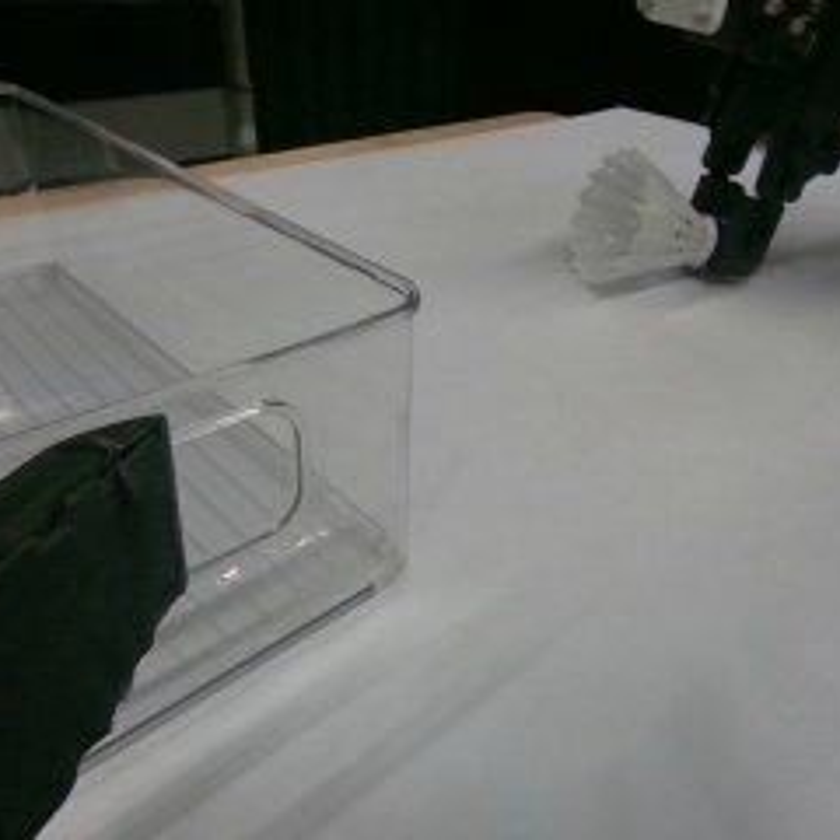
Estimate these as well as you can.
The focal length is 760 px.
estimated depth of the white plastic shuttlecock (centimeters) ... 35.5
the white plastic shuttlecock est. width (centimeters) ... 6.6
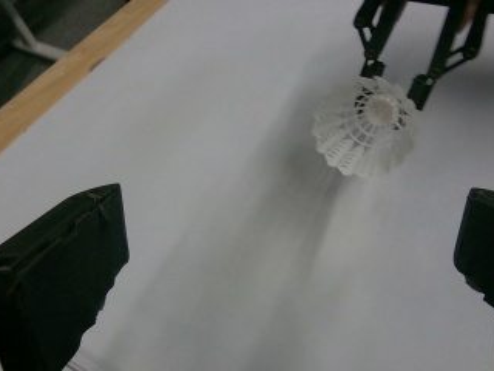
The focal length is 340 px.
estimated depth of the white plastic shuttlecock (centimeters) ... 24.0
